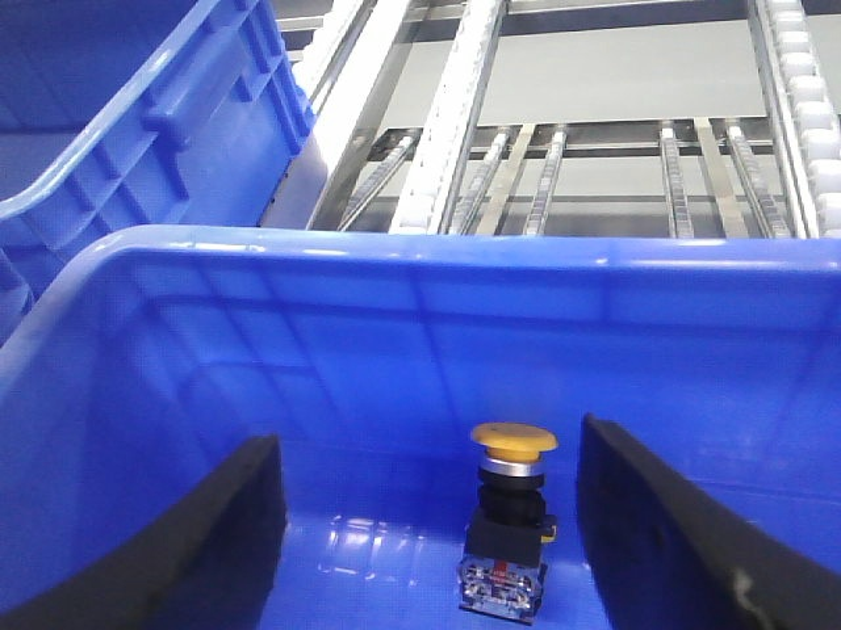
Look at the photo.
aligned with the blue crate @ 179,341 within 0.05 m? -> no
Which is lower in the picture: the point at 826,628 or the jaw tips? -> The point at 826,628 is lower in the picture.
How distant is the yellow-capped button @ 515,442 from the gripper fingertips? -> It's 155 mm.
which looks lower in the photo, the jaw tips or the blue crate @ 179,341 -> The jaw tips are lower in the photo.
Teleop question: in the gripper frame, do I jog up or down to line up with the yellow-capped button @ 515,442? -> Shift down.
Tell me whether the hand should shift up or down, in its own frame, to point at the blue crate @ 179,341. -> You'd move down.
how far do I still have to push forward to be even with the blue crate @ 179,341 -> About 168 mm, forward only.
